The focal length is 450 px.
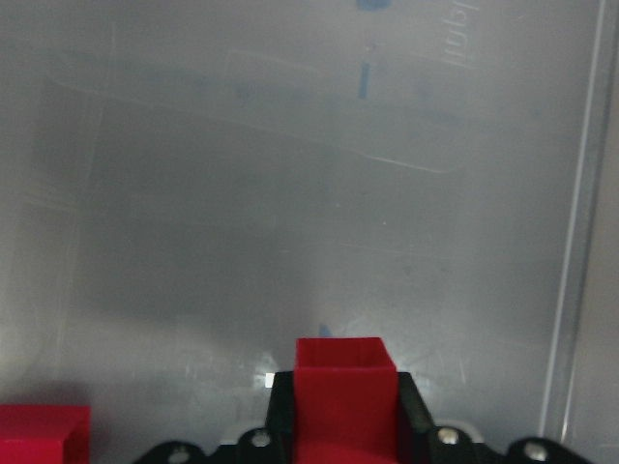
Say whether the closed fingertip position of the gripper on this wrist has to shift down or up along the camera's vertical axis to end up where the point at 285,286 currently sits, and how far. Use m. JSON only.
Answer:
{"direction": "up", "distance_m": 0.033}

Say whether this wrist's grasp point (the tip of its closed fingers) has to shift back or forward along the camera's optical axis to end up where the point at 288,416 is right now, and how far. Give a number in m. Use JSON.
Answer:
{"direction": "back", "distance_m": 0.034}

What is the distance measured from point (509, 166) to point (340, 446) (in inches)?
6.24

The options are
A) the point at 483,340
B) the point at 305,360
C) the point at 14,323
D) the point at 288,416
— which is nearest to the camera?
the point at 288,416

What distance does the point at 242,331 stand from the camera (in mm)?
201

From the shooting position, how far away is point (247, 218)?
7.95 inches

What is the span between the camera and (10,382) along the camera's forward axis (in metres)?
0.18

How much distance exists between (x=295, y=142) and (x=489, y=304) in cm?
12.3

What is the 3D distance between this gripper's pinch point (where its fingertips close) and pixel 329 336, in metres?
0.05

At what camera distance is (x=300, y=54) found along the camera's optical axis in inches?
8.11

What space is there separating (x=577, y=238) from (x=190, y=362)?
0.20 meters

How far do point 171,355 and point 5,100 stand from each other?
129 mm

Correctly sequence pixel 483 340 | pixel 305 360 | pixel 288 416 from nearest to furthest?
pixel 288 416 < pixel 305 360 < pixel 483 340

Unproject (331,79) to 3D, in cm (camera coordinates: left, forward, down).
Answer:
(-0.8, 20.8, -7.1)

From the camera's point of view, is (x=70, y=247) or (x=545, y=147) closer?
(x=70, y=247)

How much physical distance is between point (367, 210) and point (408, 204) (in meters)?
0.02

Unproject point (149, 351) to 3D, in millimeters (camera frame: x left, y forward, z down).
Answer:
(71, 195, 52)

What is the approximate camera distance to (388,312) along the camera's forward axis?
0.21 meters

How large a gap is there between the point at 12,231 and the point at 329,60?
157mm

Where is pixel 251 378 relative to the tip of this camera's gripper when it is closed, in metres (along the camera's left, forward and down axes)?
(0.040, 0.041, 0.008)

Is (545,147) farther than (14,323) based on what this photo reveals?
Yes

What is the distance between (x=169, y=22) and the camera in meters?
0.20

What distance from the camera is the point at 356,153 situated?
0.689 feet

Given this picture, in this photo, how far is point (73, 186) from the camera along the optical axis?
191 mm

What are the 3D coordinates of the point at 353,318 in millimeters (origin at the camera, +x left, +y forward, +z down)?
(-19, 209, 41)

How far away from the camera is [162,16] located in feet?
0.64
